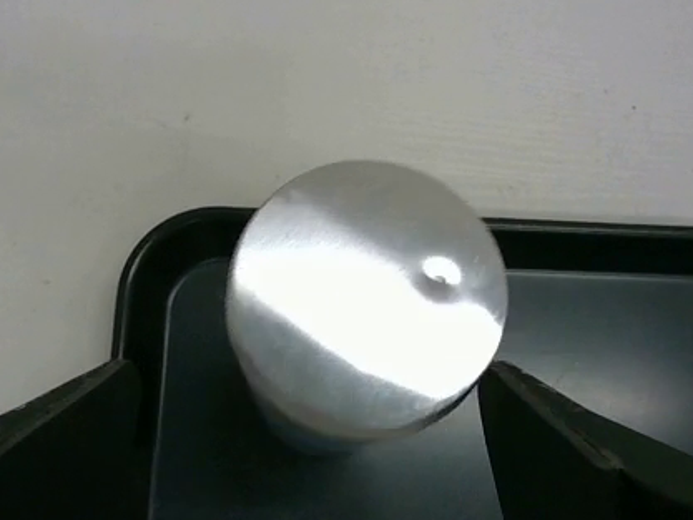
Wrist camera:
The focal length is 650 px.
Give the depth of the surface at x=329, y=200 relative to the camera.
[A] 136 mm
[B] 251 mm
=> A
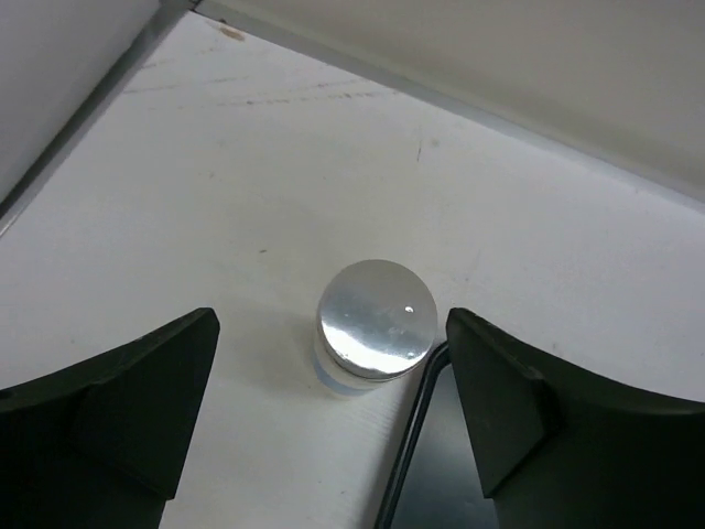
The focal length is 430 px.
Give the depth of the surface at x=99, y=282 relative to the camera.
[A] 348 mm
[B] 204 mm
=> A
